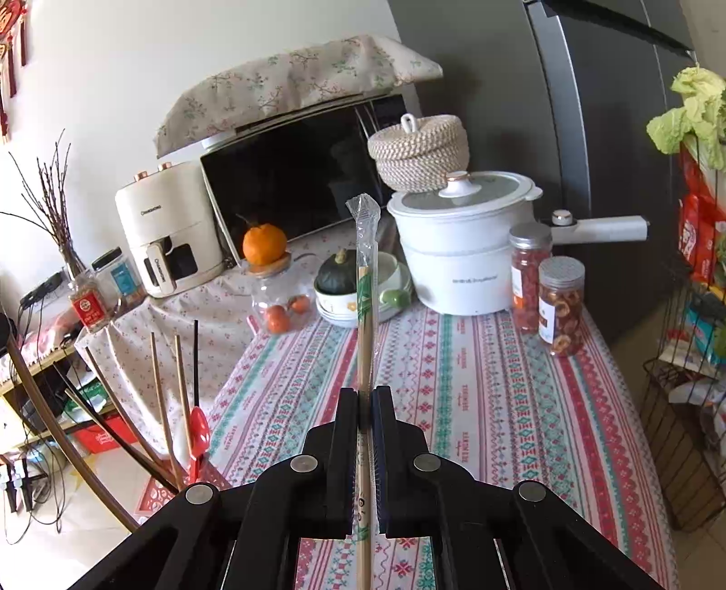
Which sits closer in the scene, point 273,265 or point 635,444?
point 635,444

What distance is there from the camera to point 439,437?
35.0 centimetres

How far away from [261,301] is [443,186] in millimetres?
386

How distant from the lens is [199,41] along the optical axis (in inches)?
26.54

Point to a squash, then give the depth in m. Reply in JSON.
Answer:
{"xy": [344, 290], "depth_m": 0.547}

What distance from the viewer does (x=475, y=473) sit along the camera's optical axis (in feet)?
0.972

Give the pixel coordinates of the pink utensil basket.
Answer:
[159,492]

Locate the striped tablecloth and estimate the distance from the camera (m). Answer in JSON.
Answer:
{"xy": [499, 386], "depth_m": 0.385}

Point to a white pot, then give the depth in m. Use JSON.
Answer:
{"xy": [458, 253], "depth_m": 0.447}

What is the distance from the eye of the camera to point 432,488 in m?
0.070

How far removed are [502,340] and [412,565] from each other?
12.75 inches

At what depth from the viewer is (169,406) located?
2.392 ft

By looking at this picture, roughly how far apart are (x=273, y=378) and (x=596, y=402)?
1.516 ft

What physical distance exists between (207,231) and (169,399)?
0.437 meters

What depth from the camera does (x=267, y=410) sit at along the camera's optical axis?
45.6 cm

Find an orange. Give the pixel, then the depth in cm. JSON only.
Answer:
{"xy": [266, 245], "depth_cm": 57.3}

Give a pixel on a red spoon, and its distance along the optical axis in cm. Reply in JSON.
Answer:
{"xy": [199, 430], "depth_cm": 25.2}

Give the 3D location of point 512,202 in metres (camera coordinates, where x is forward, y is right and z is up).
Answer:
(0.399, 0.195, 0.135)

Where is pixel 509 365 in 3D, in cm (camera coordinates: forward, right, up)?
(40.8, 19.0, -7.8)

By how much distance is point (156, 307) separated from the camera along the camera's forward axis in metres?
0.708

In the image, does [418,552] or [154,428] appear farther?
[154,428]

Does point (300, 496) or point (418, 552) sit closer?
point (300, 496)

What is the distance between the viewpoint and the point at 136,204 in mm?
612
